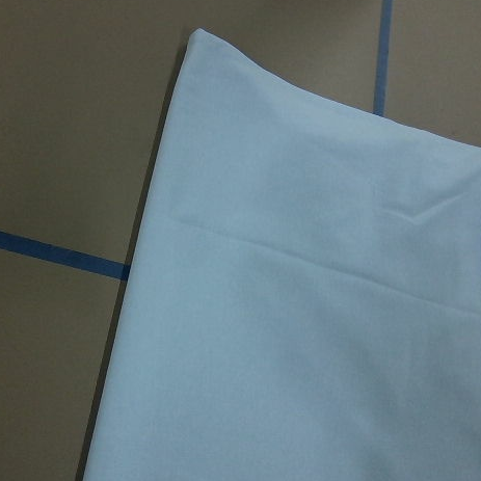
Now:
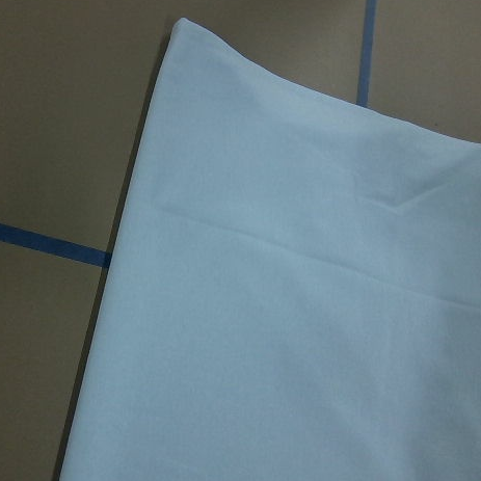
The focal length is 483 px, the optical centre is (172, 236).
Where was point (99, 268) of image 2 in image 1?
[117, 281]
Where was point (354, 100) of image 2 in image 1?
[371, 109]
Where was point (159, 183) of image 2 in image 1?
[177, 195]
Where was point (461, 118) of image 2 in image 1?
[479, 126]
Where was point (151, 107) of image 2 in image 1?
[168, 118]
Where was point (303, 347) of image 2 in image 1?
[322, 359]
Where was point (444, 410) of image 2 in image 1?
[464, 423]
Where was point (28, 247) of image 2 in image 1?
[47, 260]
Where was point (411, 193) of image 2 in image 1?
[429, 203]
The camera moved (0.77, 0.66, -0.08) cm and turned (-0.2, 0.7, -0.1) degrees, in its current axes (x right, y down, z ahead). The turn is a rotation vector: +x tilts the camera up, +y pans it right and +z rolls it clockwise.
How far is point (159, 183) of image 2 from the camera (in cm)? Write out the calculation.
In image 1: (177, 195)
Lens distortion: small
Corrected for the turn = (177, 195) rotated by (0.2, -0.7, 0.1) degrees = (171, 193)
Disparity in x = 171 - 159 = 12 px
Pixels from centre = 171 - 172 = -1 px
Depth = (focal length * move right - pixels from centre * move ahead) / disparity = (483 * 0.77 - (-1) * (-0.08)) / 12 = (371.91 - 0.08) / 12 = 371.83 / 12 = 31.0 cm
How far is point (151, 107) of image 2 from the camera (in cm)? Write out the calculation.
In image 1: (168, 118)
Lens distortion: small
Corrected for the turn = (168, 118) rotated by (0.2, -0.7, 0.1) degrees = (162, 116)
Disparity in x = 162 - 151 = 11 px
Pixels from centre = 162 - 172 = -10 px
Depth = (focal length * move right - pixels from centre * move ahead) / disparity = (483 * 0.77 - (-10) * (-0.08)) / 11 = (371.91 - 0.8) / 11 = 371.11 / 11 = 33.7 cm
